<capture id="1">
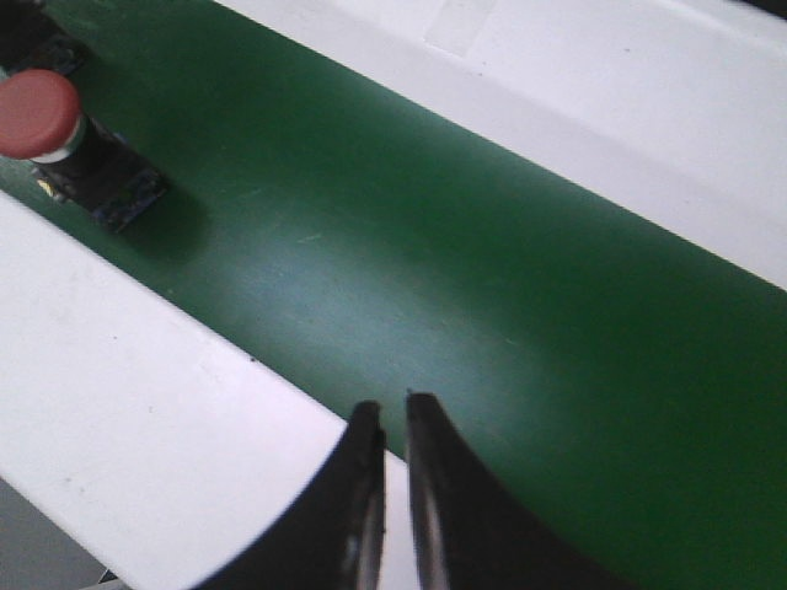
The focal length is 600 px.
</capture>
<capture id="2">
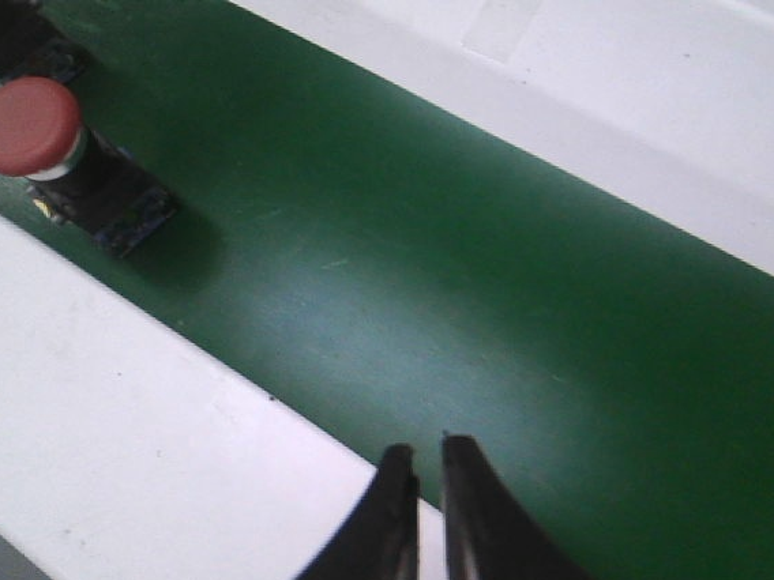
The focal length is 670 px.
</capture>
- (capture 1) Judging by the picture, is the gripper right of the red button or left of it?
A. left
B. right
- B. right
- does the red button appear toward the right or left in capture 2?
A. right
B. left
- B. left
